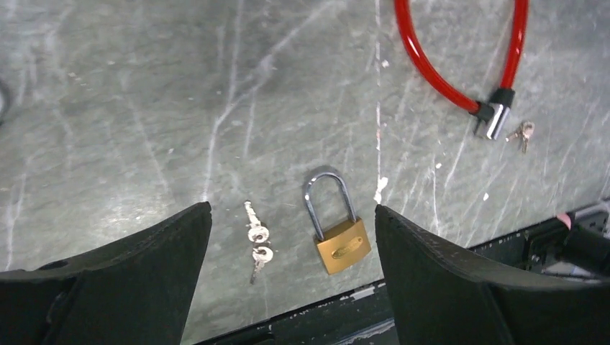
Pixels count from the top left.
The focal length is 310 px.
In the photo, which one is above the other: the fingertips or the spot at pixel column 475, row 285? The fingertips.
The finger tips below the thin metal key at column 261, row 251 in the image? No.
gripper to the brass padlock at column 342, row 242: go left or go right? Right.
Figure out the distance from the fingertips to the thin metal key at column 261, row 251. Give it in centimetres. 17.7 cm.
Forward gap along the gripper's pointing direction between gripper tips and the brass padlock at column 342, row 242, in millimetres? 71 mm.
